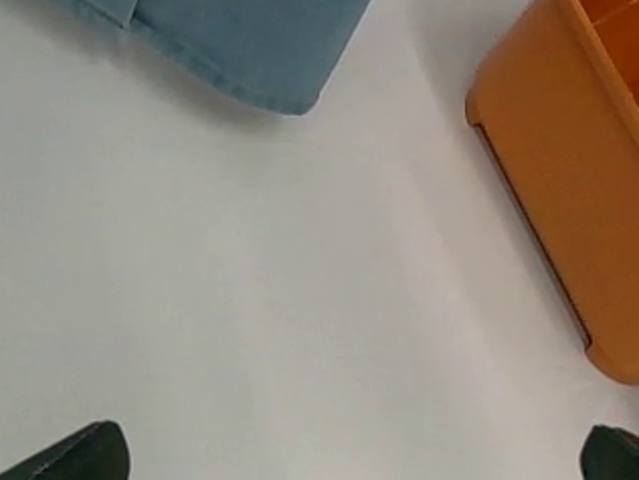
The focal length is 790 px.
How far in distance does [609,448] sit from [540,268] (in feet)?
1.960

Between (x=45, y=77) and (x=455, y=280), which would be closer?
(x=45, y=77)

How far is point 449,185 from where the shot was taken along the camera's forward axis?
706mm

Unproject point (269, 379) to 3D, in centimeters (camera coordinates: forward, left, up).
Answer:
(53.6, 3.4, -9.6)

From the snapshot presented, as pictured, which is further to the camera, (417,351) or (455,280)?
(455,280)

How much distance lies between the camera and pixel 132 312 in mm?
516

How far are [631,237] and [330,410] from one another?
27.7cm

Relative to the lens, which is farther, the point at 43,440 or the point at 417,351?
the point at 417,351

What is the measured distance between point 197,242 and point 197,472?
0.536 ft

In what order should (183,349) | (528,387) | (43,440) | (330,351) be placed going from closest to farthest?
(43,440) < (183,349) < (330,351) < (528,387)

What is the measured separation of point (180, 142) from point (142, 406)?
204 mm

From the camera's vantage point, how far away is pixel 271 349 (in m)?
0.547

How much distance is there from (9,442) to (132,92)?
27.2cm

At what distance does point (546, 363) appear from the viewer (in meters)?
0.658

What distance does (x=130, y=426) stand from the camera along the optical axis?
47.9 centimetres

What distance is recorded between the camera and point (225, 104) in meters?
0.634

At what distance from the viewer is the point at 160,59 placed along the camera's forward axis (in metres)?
0.625

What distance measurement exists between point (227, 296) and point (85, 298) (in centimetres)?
9.5

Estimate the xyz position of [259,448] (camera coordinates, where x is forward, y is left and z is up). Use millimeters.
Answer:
(508, 39, -137)

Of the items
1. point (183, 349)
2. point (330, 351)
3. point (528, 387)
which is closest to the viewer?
point (183, 349)

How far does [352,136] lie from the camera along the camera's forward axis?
0.681 metres

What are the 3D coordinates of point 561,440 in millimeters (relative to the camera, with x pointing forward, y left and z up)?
(626, -200, -165)

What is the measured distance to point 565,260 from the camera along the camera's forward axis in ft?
2.245
